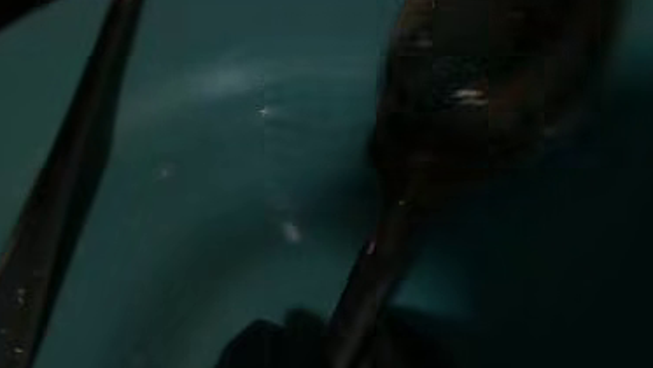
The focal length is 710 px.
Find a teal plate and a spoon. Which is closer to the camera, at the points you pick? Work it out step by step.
Teal plate: pixel (216, 235), depth ~ 12.9 cm
Spoon: pixel (503, 32), depth ~ 10.4 cm
Compare the depths: 10.4 < 12.9
Answer: spoon
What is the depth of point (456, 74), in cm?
10.4
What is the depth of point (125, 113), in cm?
12.9
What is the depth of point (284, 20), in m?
0.128
